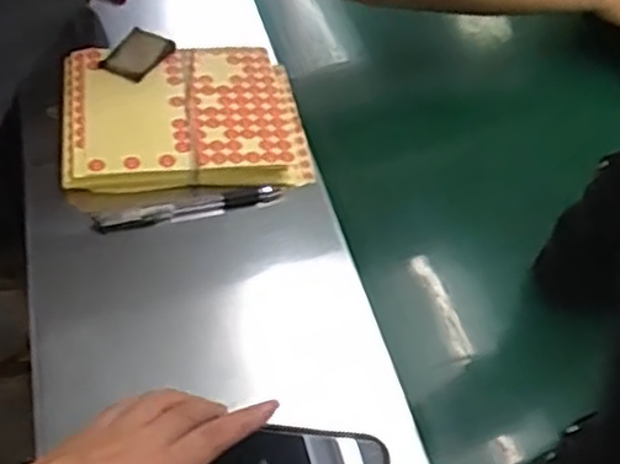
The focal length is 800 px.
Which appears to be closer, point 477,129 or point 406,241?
point 477,129

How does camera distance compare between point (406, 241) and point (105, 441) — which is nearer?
point (105, 441)

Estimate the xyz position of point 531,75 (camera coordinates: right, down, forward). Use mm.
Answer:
(251, -178, 932)

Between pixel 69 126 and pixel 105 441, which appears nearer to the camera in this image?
pixel 105 441

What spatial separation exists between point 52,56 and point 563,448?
1.818 ft

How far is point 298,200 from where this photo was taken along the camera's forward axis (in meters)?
0.931

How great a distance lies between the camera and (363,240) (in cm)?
109.3

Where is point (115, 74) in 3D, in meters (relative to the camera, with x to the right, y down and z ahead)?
(-0.170, -0.138, 0.684)

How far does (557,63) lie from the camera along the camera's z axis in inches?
36.52

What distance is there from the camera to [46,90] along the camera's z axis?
708mm

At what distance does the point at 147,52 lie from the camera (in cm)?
69.8

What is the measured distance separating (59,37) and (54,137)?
10.3cm

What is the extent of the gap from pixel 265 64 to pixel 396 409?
660mm

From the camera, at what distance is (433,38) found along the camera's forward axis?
0.852 m

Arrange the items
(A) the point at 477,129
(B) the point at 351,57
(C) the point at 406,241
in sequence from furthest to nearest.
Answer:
1. (C) the point at 406,241
2. (A) the point at 477,129
3. (B) the point at 351,57

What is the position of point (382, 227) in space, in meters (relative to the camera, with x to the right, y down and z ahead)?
(0.096, -0.007, 1.073)

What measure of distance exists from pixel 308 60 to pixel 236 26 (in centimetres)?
9.8

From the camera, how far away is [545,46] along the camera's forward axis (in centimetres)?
90.5

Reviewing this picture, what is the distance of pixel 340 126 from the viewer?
0.978 meters

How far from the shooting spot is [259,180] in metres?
0.661

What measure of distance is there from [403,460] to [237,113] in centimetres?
72.9

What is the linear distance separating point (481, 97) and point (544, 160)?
0.407 ft

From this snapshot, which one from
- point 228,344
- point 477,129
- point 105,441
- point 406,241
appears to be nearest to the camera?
point 105,441
